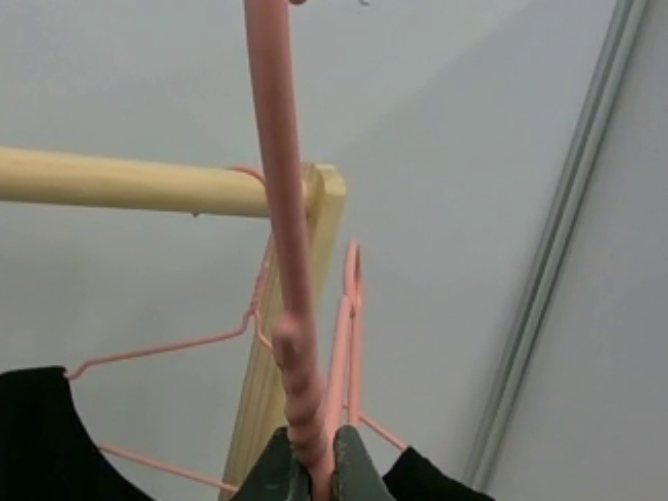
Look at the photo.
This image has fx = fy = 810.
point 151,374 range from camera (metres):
0.803
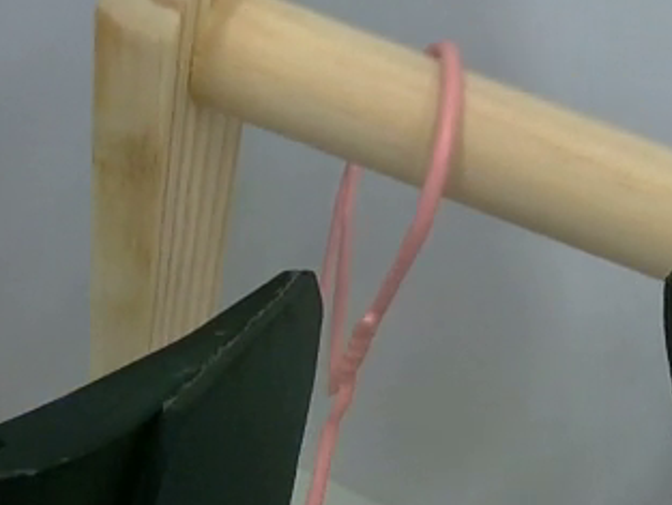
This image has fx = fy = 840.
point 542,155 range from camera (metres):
0.168
